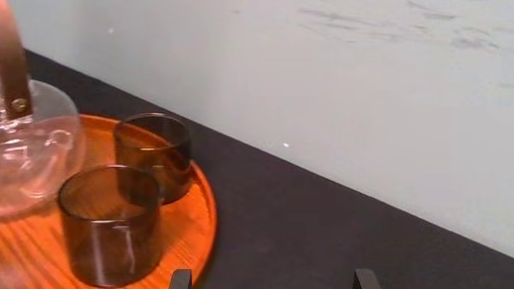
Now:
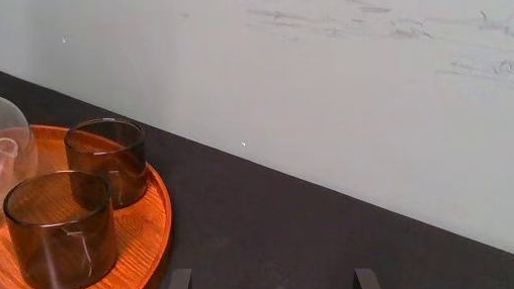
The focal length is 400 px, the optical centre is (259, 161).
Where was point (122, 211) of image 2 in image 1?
[166, 208]
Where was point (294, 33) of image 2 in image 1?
[349, 36]
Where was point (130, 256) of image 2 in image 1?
[173, 254]
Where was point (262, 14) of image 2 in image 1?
[316, 15]
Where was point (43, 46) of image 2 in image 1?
[89, 35]
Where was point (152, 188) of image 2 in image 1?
[195, 186]
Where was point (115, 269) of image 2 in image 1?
[159, 267]
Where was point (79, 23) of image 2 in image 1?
[127, 14]
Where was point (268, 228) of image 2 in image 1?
[311, 235]
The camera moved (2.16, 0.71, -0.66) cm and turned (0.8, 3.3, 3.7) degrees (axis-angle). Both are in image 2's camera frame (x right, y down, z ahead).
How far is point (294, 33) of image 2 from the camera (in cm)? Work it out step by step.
Same point in image 1: (349, 36)
Lens distortion: small
Corrected for the turn = (349, 36) rotated by (-0.8, -3.3, -3.7) degrees = (317, 39)
Shift in x = 317 - 294 = 23 px
Pixels from centre = 317 - 259 = 58 px
Depth = (focal length · move right - pixels from centre · move ahead) / shift = (400 · 2.16 - 58 · (-0.66)) / 23 = (864 - (-38.28)) / 23 = 902.28 / 23 = 39.2 cm
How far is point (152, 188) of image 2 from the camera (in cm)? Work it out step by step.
Same point in image 1: (195, 186)
Lens distortion: small
Corrected for the turn = (195, 186) rotated by (-0.8, -3.3, -3.7) degrees = (173, 197)
Shift in x = 173 - 152 = 21 px
Pixels from centre = 173 - 259 = -86 px
Depth = (focal length · move right - pixels from centre · move ahead) / shift = (400 · 2.16 - (-86) · (-0.66)) / 21 = (864 - 56.76) / 21 = 807.24 / 21 = 38.4 cm
